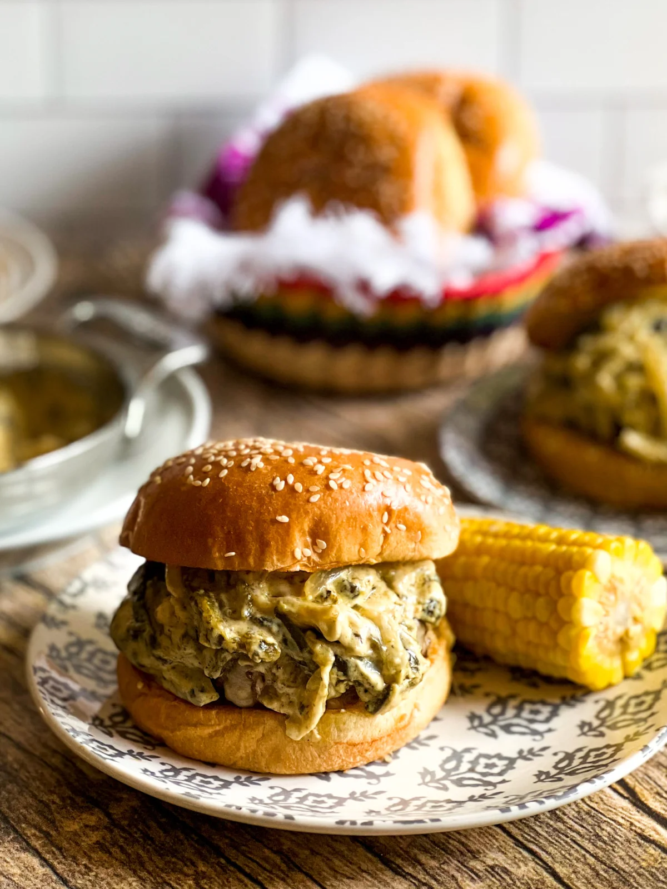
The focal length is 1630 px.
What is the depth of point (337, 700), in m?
0.508
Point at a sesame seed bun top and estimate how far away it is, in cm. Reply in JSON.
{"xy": [288, 508], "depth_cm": 50.3}
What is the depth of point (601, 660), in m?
0.540
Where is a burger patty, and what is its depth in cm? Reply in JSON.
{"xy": [282, 635], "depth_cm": 50.5}
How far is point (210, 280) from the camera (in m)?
0.756
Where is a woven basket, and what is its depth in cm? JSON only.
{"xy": [391, 358], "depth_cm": 78.9}
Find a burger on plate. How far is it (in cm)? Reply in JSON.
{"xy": [287, 604], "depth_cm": 50.4}
